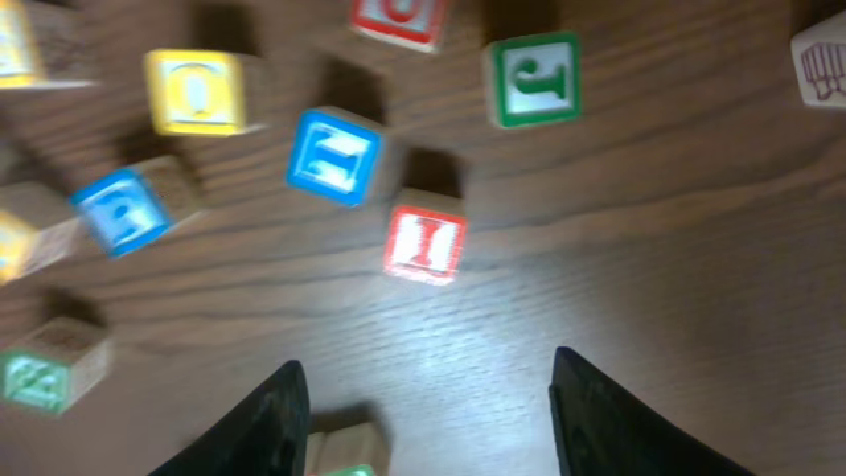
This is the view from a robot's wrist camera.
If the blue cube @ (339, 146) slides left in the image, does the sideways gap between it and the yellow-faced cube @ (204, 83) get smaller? yes
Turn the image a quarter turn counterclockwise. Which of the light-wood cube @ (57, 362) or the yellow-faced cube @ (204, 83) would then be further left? the yellow-faced cube
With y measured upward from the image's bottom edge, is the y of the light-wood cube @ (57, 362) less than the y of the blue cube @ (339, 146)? yes
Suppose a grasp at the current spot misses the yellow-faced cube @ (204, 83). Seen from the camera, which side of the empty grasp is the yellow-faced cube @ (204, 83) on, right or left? left
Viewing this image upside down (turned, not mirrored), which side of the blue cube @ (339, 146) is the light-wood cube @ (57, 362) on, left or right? right
